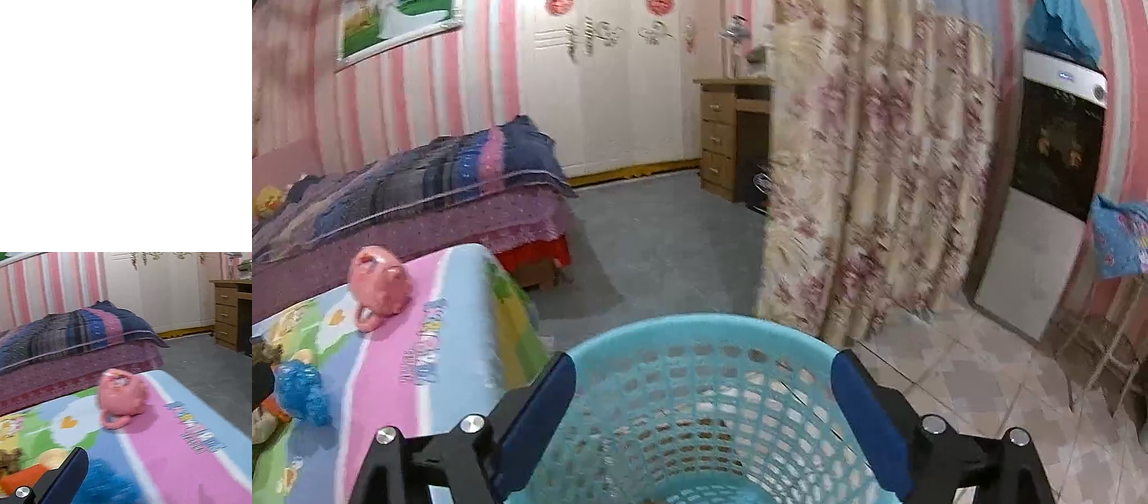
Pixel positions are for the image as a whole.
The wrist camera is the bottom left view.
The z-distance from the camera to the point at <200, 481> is 0.21 m.
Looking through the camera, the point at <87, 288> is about 2.73 m away.
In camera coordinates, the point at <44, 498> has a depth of 0.07 m.
